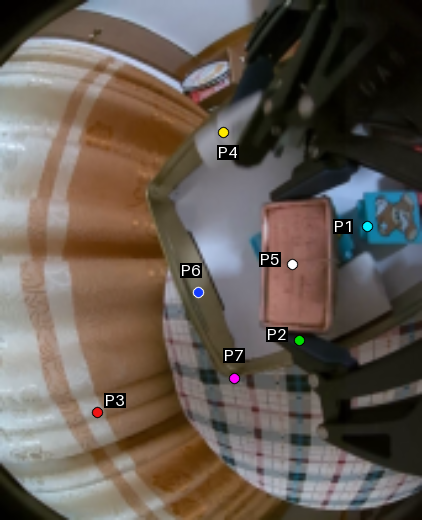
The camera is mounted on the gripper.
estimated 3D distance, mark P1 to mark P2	7.7 cm
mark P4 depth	9.6 cm
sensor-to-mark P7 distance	19.5 cm
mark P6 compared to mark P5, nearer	mark P5
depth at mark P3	18.0 cm
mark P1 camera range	9.3 cm
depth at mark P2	8.9 cm
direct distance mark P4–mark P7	22.5 cm
